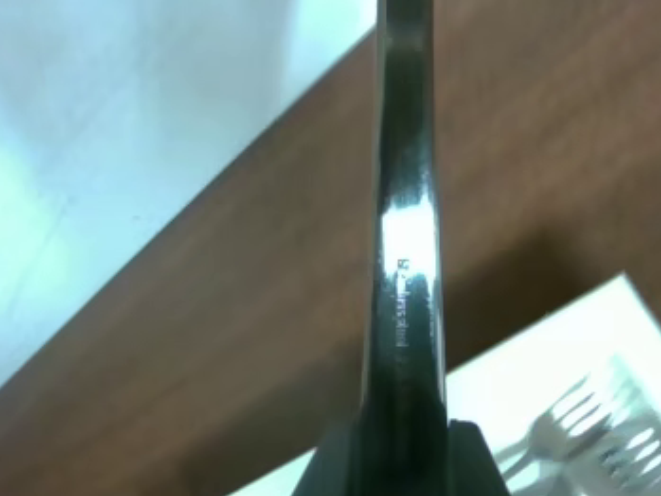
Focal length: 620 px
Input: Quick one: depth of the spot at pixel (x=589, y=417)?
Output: 297 millimeters.
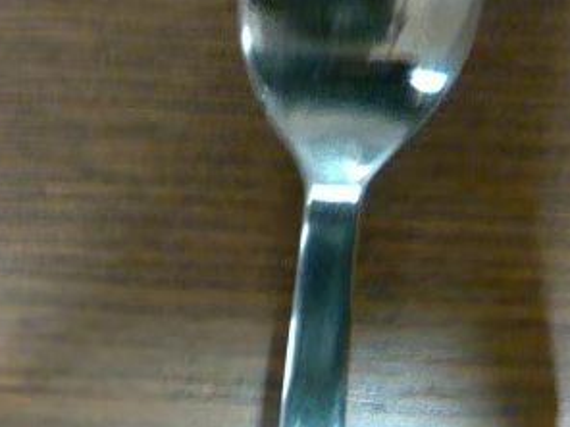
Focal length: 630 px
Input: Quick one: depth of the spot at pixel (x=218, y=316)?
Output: 94 millimeters.
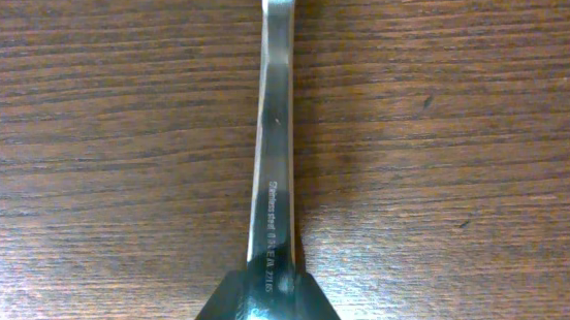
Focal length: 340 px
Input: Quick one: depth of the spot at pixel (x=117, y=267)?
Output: 93 millimeters.
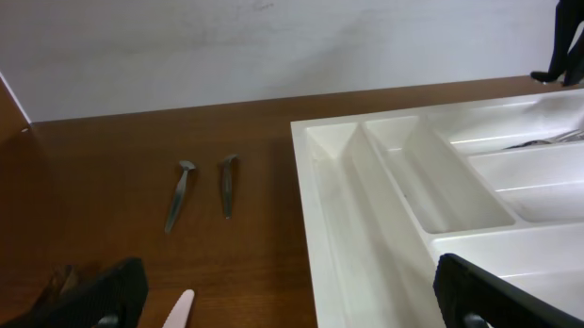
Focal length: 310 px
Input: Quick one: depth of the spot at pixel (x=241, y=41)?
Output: 557 millimeters.
